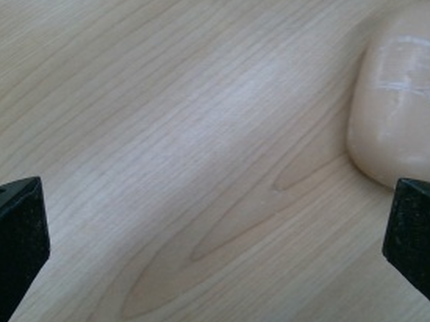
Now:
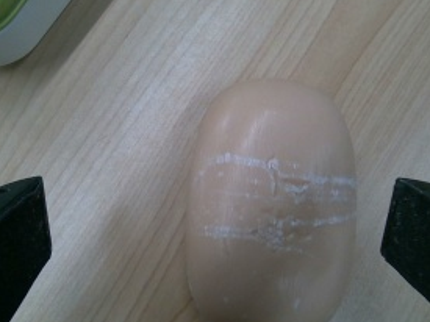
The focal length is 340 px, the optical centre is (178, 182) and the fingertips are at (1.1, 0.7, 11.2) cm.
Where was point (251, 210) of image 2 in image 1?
[421, 75]
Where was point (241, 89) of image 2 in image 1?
[418, 4]
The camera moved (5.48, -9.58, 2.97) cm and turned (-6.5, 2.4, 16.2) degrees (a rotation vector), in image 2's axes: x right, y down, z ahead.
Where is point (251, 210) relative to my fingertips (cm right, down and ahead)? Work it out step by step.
In image 1: (421, 75)
Lens distortion: small
Without the rotation = (421, 75) rotated by (6.5, -2.4, -16.2) degrees = (367, -30)
Shift in y = -30 - 210 = -240 px
Pixels from centre = -30 - 182 = -212 px
Depth = (focal length · move down - pixels from centre · move ahead) / shift = (340 · (-9.58) - (-212) · 2.97) / (-240) = (-3257.2 - (-629.64)) / (-240) = -2627.56 / (-240) = 10.9 cm
Right of the camera = (x - centre x) · depth / focal length = (251 - 178) · 10.9 / 340 = 2.3 cm
Down from the camera = (y - centre y) · depth / focal length = (210 - 182) · 10.9 / 340 = 0.9 cm
From the fingertips = (right, down, depth) - fingertips = (2.3, 0.9, 10.9) - (1.1, 0.7, 11.2) = (1.2, 0.2, -0.3) cm
Between the fingers? yes
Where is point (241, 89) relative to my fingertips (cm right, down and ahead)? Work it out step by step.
In image 1: (418, 4)
Lens distortion: small
Without the rotation = (418, 4) rotated by (6.5, -2.4, -16.2) degrees = (348, -106)
Shift in y = -106 - 89 = -195 px
Pixels from centre = -106 - 182 = -288 px
Depth = (focal length · move down - pixels from centre · move ahead) / shift = (340 · (-9.58) - (-288) · 2.97) / (-195) = (-3257.2 - (-855.36)) / (-195) = -2401.84 / (-195) = 12.3 cm
Right of the camera = (x - centre x) · depth / focal length = (241 - 178) · 12.3 / 340 = 2.3 cm
Down from the camera = (y - centre y) · depth / focal length = (89 - 182) · 12.3 / 340 = -3.4 cm
From the fingertips = (right, down, depth) - fingertips = (2.3, -3.4, 12.3) - (1.1, 0.7, 11.2) = (1.2, -4.1, 1.1) cm
Between the fingers? no
